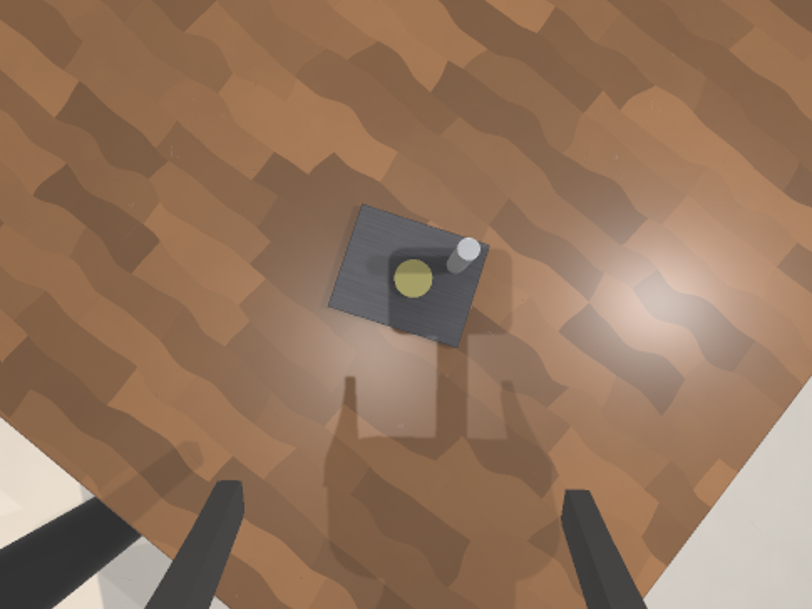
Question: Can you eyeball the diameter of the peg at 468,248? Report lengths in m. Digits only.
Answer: 0.010

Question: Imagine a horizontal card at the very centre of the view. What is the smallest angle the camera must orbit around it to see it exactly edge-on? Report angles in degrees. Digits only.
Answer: 88

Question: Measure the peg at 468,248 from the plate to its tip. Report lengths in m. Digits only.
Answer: 0.068

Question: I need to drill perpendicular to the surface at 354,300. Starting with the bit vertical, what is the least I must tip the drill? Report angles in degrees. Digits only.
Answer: 0

